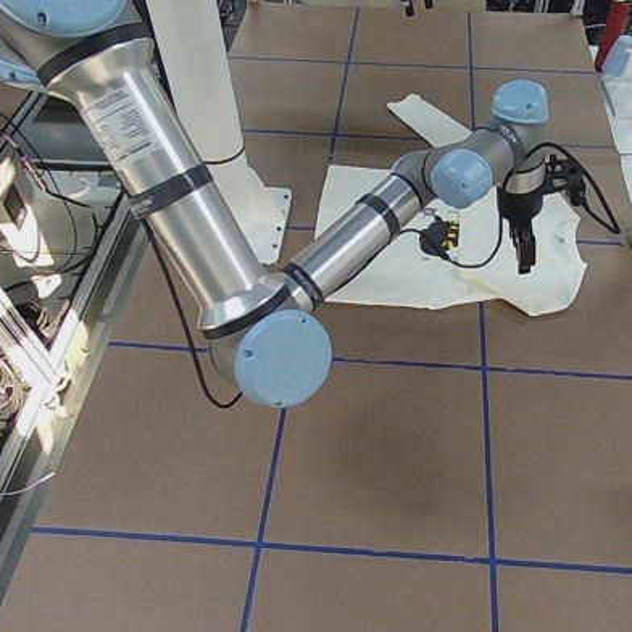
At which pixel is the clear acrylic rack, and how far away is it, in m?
(627, 76), 1.932 m
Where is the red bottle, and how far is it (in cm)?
(615, 28), 198.7 cm
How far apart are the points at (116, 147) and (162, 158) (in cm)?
4.3
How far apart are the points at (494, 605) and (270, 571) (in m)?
0.37
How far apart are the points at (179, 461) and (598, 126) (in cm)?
151.0
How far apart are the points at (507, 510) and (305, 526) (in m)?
0.36
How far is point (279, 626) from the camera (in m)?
0.95
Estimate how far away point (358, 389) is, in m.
1.21
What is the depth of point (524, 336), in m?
1.29
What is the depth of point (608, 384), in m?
1.22
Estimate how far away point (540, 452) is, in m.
1.13
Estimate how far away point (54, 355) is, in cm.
211.5
